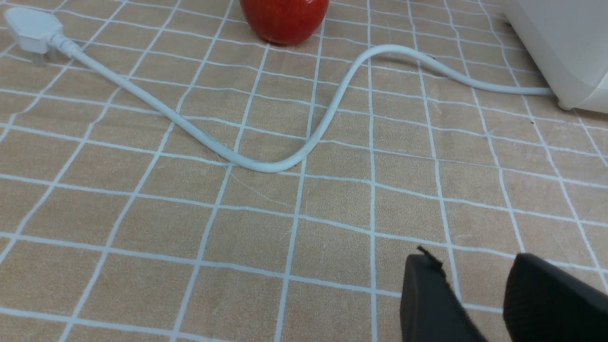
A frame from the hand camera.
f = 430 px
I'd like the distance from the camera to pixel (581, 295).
91 millimetres
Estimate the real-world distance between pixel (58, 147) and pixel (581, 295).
280 millimetres
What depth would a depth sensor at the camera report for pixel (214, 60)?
361 millimetres
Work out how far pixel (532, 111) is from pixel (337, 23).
205 millimetres
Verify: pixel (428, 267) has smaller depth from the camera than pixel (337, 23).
Yes
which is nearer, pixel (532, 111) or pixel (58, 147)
Pixel (58, 147)
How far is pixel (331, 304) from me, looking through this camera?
226 millimetres
